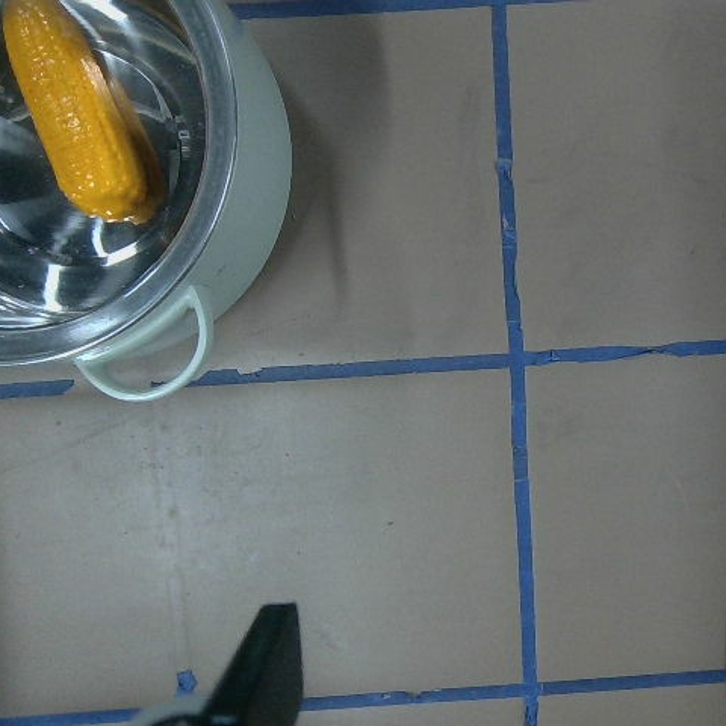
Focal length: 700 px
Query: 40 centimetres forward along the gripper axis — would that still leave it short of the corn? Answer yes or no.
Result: No
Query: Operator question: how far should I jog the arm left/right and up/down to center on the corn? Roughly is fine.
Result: 21 centimetres to the left, 17 centimetres up
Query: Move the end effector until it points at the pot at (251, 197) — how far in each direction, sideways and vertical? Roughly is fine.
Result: 12 centimetres to the left, 12 centimetres up
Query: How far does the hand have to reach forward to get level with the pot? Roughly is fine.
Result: 21 centimetres
